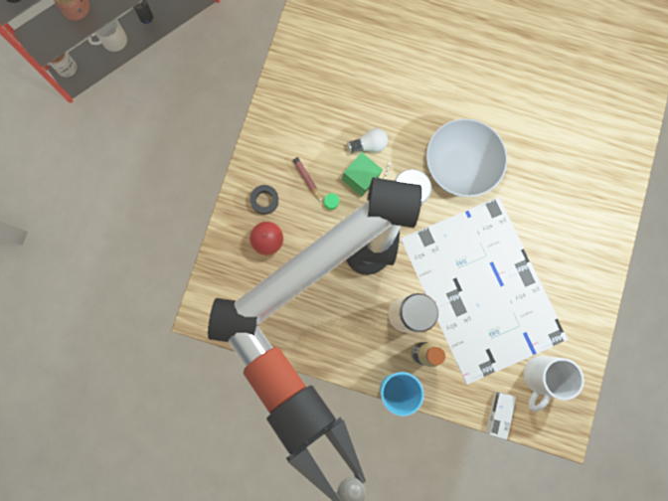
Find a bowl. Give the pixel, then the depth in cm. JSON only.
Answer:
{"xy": [466, 157], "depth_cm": 108.4}

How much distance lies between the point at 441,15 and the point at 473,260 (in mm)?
507

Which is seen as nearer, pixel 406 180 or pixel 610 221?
pixel 406 180

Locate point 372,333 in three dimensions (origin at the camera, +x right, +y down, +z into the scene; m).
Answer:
(0.071, 0.155, 1.026)

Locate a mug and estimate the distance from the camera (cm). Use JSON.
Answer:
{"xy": [557, 380], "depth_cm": 103.4}

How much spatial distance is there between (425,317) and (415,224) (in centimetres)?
20.2

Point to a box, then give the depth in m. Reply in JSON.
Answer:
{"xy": [500, 415], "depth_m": 0.997}

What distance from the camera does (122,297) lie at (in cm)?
184.0

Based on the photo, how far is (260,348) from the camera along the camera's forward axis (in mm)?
801

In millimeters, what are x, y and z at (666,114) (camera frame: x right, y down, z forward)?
(1212, -496, 2071)

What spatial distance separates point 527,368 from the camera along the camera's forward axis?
1025 millimetres

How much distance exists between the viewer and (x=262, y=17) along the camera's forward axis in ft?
6.634

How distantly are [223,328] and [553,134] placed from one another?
75.4 centimetres

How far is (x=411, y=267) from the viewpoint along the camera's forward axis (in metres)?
1.049

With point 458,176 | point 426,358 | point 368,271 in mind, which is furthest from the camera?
point 458,176

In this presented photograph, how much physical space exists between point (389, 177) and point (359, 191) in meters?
0.072

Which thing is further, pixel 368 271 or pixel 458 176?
pixel 458 176

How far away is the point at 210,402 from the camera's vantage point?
71.32 inches

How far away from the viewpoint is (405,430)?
1.843m

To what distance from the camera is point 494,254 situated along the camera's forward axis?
3.490ft

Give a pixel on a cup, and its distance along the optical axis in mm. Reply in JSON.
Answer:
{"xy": [402, 394], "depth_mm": 1010}
